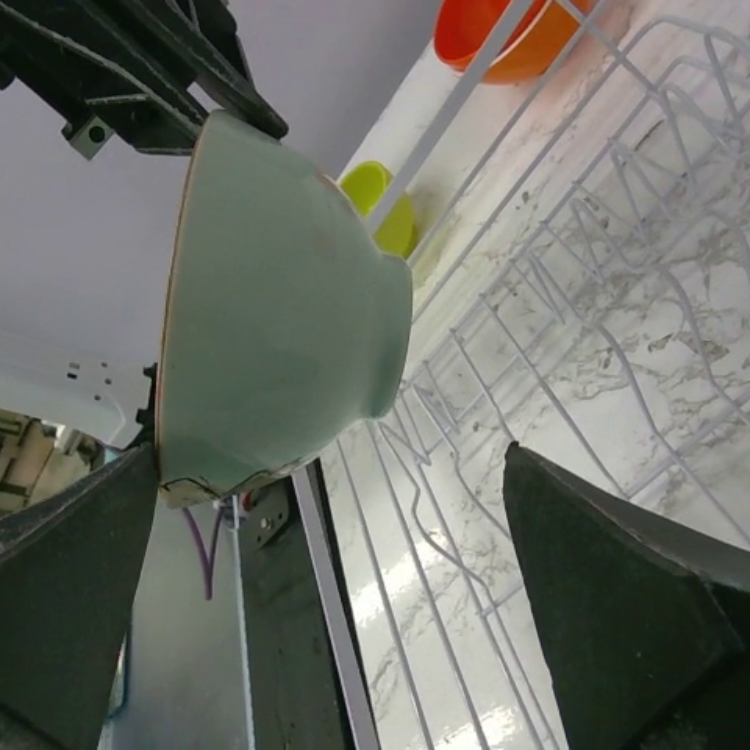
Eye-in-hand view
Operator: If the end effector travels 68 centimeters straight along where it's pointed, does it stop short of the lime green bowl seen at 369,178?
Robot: No.
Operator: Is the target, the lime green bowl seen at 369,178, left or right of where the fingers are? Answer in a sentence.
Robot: The lateral correction needed for the lime green bowl seen at 369,178 is to the right.
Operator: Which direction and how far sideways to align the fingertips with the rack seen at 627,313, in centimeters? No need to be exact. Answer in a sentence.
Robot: Relative to the jaws, the side-to-side position of the rack seen at 627,313 is 16 centimeters right.
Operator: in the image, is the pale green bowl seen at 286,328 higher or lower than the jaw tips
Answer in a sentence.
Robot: The pale green bowl seen at 286,328 is higher in the image.
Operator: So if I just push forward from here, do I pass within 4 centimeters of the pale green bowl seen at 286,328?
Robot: Yes.
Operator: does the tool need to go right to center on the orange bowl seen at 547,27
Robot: Yes.
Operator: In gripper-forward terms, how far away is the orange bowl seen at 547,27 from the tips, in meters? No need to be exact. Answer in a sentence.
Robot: The remaining forward travel before the fingers are even with the orange bowl seen at 547,27 is 0.35 meters.
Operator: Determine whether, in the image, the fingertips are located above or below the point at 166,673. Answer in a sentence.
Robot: The fingertips appear above the point at 166,673 in the image.
